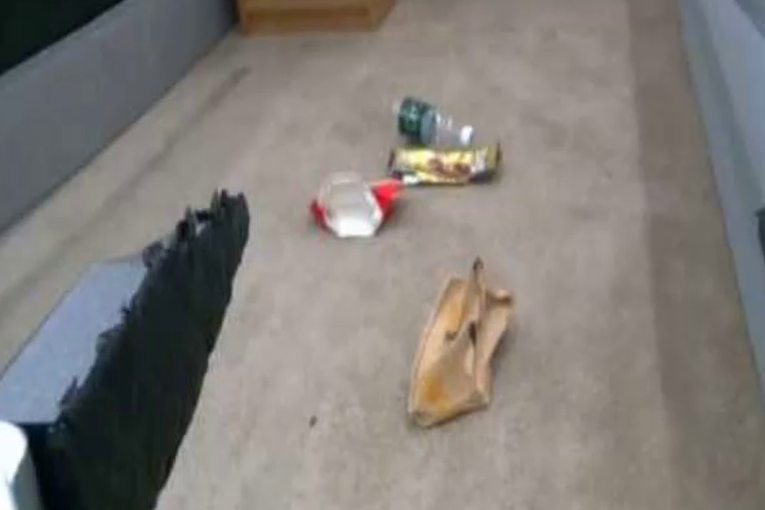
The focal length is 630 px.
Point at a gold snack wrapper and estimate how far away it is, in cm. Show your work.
Position in the image: (417, 164)
Opposite edges: (388, 168), (499, 163)
Size in pixels = sqrt((499 - 388)**2 + (168 - 163)**2) = 111 px
Real size ~ 20.4 cm
Distance from the camera = focal length * real size / size in pixels = 630 * 20.4 / 111 = 115.8 cm
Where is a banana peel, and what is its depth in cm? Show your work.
Position in the image: (452, 375)
Opposite edges: (422, 335), (492, 353)
Size in pixels = sqrt((492 - 422)**2 + (353 - 335)**2) = 72 px
Real size ~ 8.9 cm
Distance from the camera = focal length * real size / size in pixels = 630 * 8.9 / 72 = 77.9 cm
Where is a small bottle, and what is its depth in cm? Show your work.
Position in the image: (426, 125)
Opposite edges: (395, 111), (466, 147)
Size in pixels = sqrt((466 - 395)**2 + (147 - 111)**2) = 80 px
Real size ~ 15.1 cm
Distance from the camera = focal length * real size / size in pixels = 630 * 15.1 / 80 = 118.9 cm
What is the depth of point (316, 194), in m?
1.140
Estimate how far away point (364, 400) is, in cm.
77.9
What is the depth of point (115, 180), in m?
1.235
